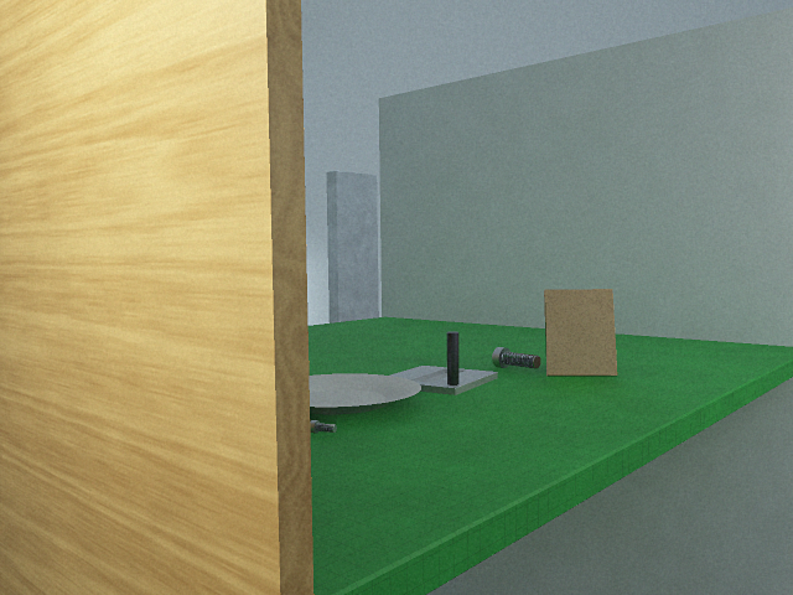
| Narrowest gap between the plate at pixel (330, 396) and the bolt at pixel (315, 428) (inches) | 1.3 |
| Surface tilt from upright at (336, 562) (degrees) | 90 |
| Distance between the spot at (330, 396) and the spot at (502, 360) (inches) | 12.2 |
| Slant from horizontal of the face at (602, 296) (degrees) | 73 |
